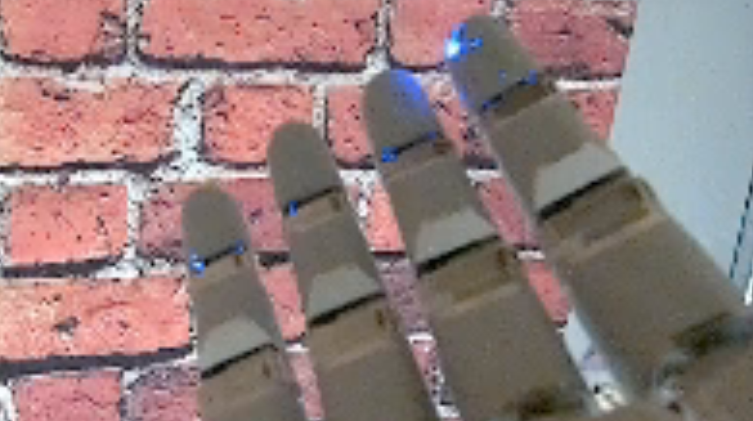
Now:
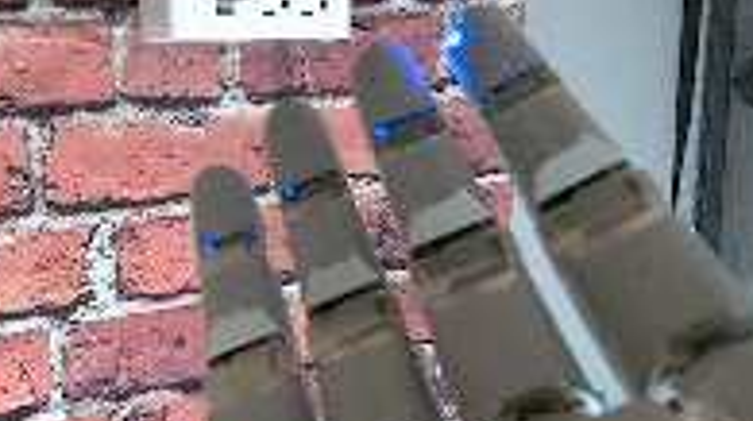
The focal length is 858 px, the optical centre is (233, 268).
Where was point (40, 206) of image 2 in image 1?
[131, 57]
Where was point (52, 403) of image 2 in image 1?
[124, 259]
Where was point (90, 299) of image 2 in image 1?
[173, 159]
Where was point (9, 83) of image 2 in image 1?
out of view
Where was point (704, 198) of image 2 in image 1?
out of view
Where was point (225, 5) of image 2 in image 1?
out of view
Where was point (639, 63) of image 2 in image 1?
out of view
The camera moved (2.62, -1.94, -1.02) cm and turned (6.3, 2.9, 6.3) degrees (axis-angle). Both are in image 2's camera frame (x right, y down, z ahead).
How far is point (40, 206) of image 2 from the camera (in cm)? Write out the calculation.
Match in image 1: (131, 57)
Lens distortion: small, but non-square pixels can throw off triangulation
Depth ≈ 62.7 cm
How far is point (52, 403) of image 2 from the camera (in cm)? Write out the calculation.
Match in image 1: (124, 259)
Lens distortion: small, but non-square pixels can throw off triangulation
Depth ≈ 64.7 cm
